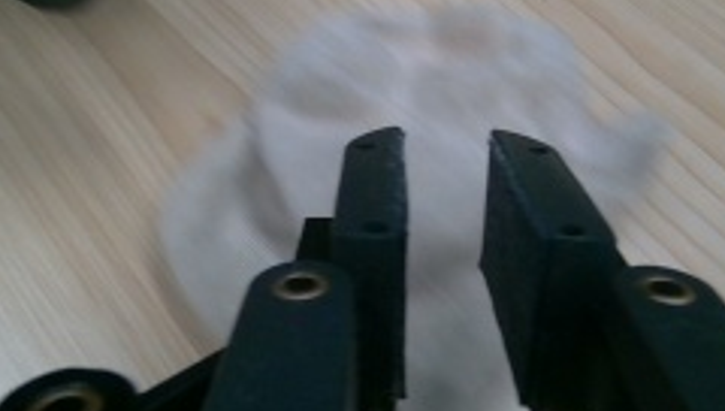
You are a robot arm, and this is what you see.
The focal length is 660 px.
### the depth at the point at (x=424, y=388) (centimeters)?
approx. 13.7 centimeters

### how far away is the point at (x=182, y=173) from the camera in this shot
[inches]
approx. 6.2 inches

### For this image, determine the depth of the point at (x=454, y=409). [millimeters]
approx. 136 millimeters

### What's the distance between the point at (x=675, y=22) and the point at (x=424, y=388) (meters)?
approx. 0.141 meters

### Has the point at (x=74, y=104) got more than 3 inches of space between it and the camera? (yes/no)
yes

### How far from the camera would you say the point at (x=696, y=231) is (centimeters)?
approx. 16.1 centimeters

